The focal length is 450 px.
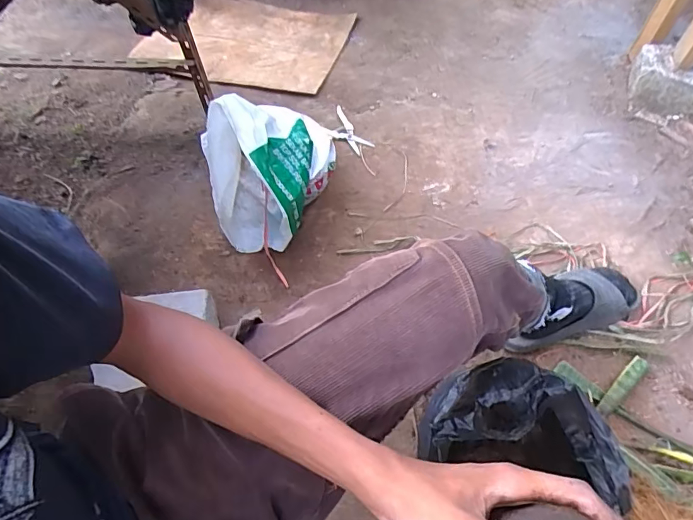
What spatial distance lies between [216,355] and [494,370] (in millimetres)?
374

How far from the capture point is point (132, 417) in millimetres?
459

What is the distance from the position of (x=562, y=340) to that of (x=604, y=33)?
107.1 centimetres

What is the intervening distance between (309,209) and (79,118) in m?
0.693

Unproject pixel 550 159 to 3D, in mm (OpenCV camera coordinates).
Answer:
(488, -239, 1086)

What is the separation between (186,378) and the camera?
379mm

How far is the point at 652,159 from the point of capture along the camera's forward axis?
1.078m

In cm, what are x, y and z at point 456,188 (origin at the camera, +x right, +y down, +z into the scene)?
(25.4, -16.5, 104.5)

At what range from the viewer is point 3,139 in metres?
1.148

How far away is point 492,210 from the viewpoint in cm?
100.4

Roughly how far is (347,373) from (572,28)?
145.0 cm

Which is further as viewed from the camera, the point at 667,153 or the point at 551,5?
the point at 551,5

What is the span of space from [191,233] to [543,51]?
3.695 feet

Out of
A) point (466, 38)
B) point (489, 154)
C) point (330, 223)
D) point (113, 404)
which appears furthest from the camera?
point (466, 38)

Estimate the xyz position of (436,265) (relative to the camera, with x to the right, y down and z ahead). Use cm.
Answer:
(7.7, 0.5, 39.1)

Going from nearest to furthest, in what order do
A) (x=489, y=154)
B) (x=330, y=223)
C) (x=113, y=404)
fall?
(x=113, y=404), (x=330, y=223), (x=489, y=154)

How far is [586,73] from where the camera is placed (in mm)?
1278

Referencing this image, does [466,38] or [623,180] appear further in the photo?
[466,38]

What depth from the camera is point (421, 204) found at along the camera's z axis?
102.4cm

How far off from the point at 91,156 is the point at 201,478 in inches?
37.10

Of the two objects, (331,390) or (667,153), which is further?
(667,153)

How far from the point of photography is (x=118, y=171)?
1.052 metres

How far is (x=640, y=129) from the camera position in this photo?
112.8 centimetres
